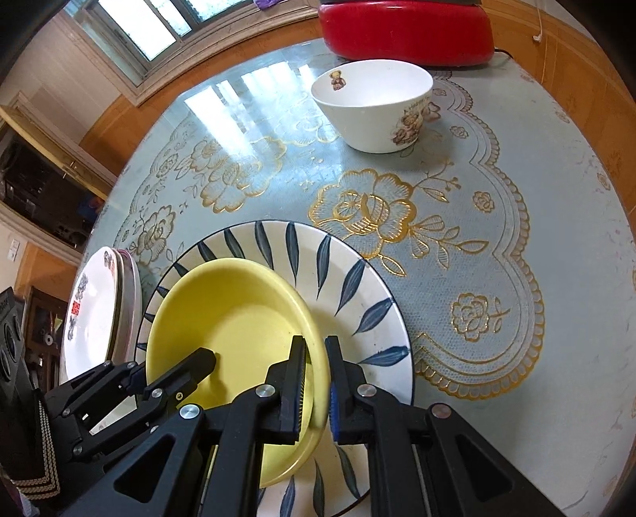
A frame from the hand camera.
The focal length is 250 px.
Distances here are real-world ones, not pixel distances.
### Judging from the image, how far is point (145, 188) from point (424, 275)? Tell me briefly.
Point (145, 188) and point (424, 275) sit about 0.453 meters from each other.

### Which object has the greater depth, point (456, 217) or point (157, 167)? Use a full sentence.
Measured from the camera, the farther of point (456, 217) and point (157, 167) is point (157, 167).

### Need depth of point (273, 161) from the camera. Use a full sentence.
In this image, the depth of point (273, 161) is roughly 0.243 meters.

